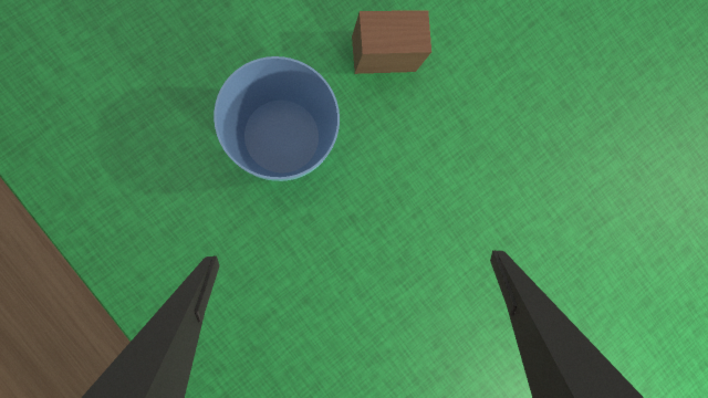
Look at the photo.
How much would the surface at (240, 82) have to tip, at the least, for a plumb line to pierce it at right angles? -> 87°
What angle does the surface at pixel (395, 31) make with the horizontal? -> 0°
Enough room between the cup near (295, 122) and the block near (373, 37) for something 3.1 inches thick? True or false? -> false
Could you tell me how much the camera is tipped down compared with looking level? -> 82°
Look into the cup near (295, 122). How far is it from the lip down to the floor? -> 2.4 inches
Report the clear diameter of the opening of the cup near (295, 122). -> 2.8 inches
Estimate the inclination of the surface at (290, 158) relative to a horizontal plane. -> 0°
